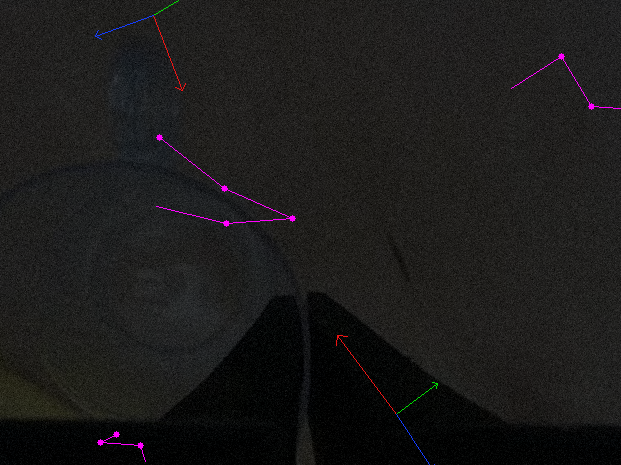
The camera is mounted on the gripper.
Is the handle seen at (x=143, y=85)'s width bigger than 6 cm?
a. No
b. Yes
a. No
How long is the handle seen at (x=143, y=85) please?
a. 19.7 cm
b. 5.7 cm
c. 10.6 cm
b. 5.7 cm
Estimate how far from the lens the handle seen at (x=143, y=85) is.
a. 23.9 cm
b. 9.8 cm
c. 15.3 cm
a. 23.9 cm
